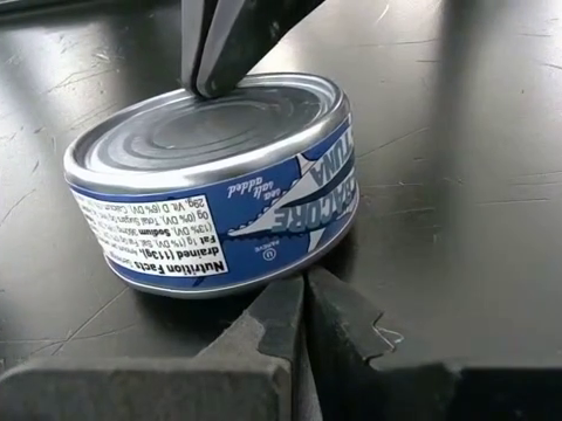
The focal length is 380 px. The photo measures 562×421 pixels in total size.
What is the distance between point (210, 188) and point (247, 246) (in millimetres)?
17

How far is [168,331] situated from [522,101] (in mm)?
172

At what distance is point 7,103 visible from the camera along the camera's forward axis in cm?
23.4

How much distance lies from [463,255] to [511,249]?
0.046 feet

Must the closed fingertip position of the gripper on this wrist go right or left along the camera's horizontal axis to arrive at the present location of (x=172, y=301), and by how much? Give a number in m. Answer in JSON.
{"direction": "left", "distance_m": 0.039}

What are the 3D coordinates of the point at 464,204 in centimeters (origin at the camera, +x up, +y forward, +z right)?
(0.2, 12.9, 6.1)

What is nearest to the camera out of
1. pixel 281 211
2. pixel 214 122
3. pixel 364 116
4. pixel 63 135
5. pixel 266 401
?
pixel 266 401

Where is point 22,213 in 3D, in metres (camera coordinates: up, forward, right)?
(-0.001, 0.151, -0.107)

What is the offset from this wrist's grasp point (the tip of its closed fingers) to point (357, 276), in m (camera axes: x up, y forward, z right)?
(0.001, 0.002, 0.016)

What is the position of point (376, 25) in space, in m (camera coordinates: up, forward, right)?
(0.122, 0.252, 0.062)

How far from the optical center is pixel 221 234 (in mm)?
89

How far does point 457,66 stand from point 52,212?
20.5 centimetres

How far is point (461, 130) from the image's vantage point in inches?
6.23

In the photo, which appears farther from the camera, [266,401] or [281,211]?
[281,211]

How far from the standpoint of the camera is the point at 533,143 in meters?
0.147

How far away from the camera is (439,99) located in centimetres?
17.8

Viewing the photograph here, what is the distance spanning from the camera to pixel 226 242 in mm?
90

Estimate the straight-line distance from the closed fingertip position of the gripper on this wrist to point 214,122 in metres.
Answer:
0.053

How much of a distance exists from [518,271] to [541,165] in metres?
0.052

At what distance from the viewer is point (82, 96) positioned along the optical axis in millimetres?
226

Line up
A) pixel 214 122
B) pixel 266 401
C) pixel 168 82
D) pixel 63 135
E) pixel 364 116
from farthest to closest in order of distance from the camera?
pixel 168 82
pixel 63 135
pixel 364 116
pixel 214 122
pixel 266 401

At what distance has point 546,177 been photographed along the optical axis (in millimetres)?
134

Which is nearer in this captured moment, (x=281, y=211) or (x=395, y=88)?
(x=281, y=211)

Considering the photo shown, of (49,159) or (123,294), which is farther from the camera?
(49,159)

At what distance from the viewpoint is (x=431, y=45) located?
221 mm

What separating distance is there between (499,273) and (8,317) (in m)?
0.148

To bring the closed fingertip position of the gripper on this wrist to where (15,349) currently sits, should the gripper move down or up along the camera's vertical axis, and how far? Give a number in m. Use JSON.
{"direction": "down", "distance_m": 0.020}
